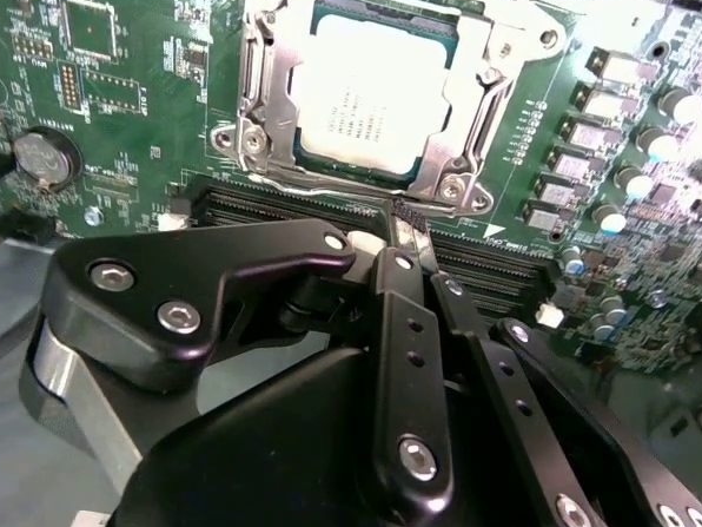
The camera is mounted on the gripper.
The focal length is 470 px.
> Is the spot at pixel [118, 283] less than 32 millimetres from the camera? Answer yes or no.
No.
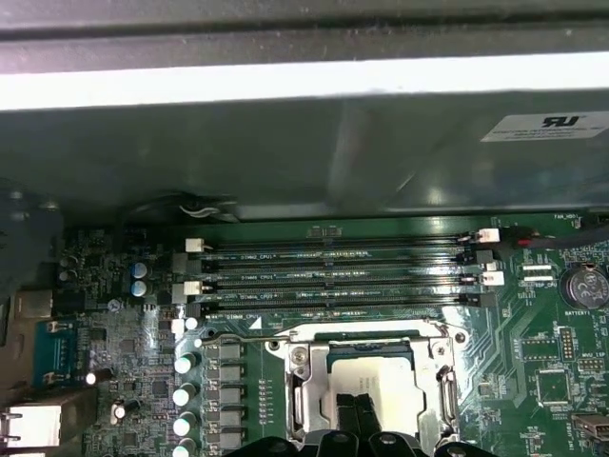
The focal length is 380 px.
> Is the spot at pixel [563, 214] less than 260 millimetres from the camera? Answer yes or no.
Yes.
